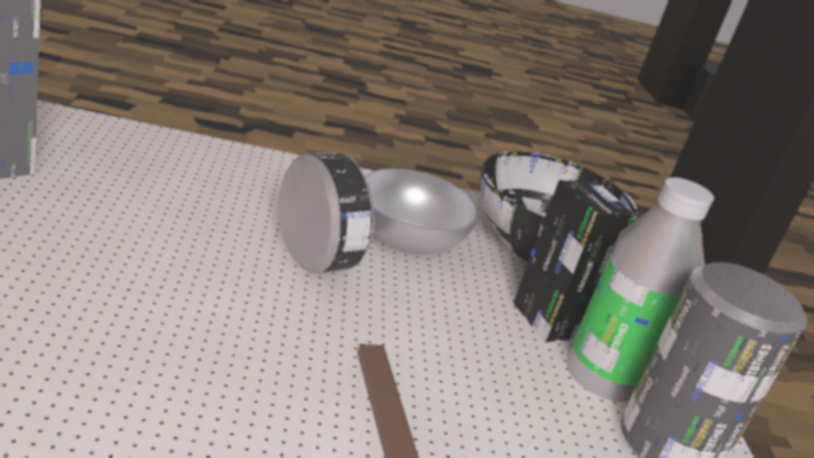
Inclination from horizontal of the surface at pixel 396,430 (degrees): 0
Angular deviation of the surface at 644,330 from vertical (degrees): 0
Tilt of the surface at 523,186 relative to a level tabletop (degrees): 58
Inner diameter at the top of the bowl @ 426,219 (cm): 9.4
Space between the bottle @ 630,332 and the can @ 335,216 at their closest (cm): 15.6
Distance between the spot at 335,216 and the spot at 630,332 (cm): 20.6
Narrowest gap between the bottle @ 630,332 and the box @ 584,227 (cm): 0.9
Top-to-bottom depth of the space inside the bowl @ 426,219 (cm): 3.5
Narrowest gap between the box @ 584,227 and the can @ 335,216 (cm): 12.0
